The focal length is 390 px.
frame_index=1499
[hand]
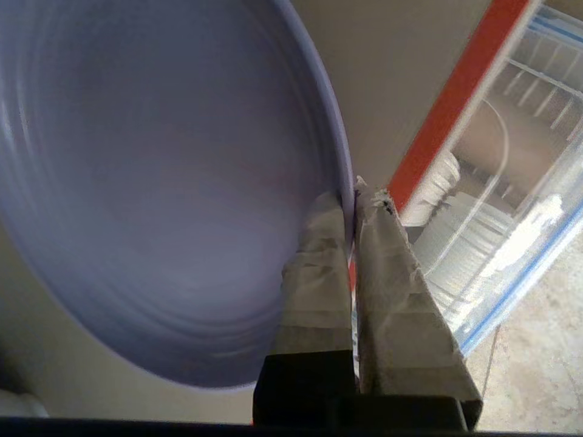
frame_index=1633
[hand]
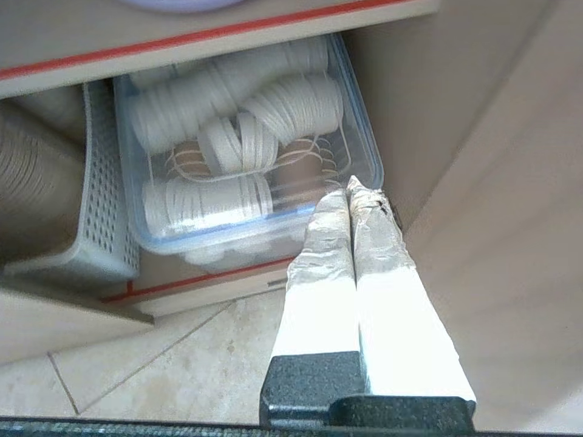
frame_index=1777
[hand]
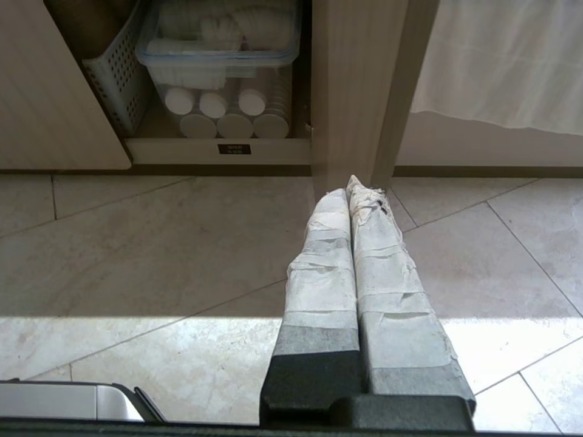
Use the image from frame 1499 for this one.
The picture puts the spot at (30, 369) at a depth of 34.8 cm.
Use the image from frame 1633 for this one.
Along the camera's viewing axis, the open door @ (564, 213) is 21.7 cm out.
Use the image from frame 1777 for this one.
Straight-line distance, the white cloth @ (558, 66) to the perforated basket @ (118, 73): 85.1 cm.
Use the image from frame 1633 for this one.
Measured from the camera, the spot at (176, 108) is 53.9 cm away.
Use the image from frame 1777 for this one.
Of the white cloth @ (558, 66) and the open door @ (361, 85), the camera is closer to the open door.
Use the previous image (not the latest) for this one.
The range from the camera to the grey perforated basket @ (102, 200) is 56.3 cm.
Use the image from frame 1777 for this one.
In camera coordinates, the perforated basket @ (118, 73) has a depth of 83.7 cm.
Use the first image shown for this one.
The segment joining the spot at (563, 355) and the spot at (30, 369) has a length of 67.7 cm.
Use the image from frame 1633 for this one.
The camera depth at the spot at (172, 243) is 45.3 cm.
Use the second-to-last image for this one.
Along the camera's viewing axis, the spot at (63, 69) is 29.6 cm out.
